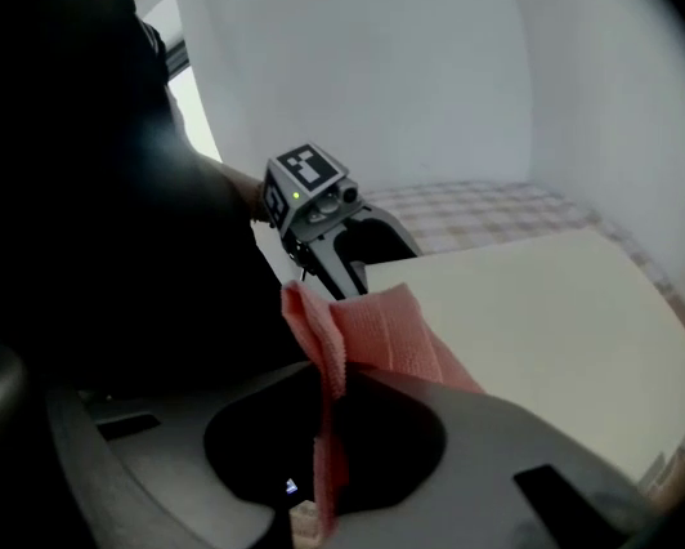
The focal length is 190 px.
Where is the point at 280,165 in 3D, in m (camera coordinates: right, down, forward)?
(-0.062, -0.110, 0.174)

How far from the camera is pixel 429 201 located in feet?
1.433

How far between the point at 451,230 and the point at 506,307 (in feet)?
0.770

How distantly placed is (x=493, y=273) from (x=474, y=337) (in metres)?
0.072

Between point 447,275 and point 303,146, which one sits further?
point 303,146

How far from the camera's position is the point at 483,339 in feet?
0.384

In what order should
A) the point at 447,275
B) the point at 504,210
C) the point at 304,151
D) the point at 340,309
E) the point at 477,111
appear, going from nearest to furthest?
the point at 340,309
the point at 447,275
the point at 304,151
the point at 504,210
the point at 477,111

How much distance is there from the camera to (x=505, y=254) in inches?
6.59

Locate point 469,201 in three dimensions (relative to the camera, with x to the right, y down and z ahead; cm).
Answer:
(30.3, -16.9, 40.1)

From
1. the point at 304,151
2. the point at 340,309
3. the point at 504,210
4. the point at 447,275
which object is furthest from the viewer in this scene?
the point at 504,210

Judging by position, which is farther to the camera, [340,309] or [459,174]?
[459,174]

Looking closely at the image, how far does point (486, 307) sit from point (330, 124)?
0.611 m

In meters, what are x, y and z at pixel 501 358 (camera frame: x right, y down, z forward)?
(0.106, 0.056, 0.104)

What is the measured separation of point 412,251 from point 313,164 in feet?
0.483

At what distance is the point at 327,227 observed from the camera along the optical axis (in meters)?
0.200

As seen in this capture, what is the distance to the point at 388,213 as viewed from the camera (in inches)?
9.38

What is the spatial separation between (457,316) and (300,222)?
16.9cm

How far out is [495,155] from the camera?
1.544 ft

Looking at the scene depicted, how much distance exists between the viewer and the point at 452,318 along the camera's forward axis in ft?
0.444

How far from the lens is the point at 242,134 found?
51.5 cm

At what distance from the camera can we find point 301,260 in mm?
227

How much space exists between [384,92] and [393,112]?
0.066m
